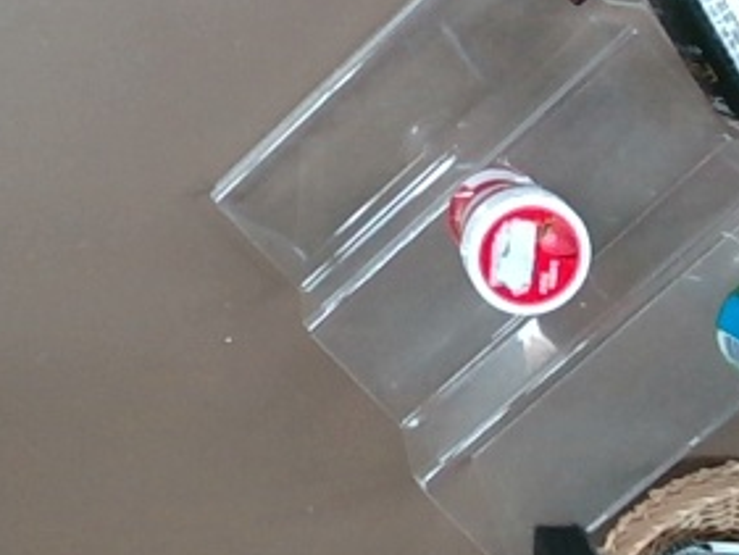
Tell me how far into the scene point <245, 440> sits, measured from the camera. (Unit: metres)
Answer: around 0.651 m
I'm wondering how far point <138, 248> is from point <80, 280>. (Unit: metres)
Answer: around 0.041 m
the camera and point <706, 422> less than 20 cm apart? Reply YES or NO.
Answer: NO
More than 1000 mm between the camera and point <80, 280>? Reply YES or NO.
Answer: NO
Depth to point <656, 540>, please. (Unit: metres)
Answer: around 0.637 m
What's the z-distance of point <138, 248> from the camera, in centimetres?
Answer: around 61.7 cm
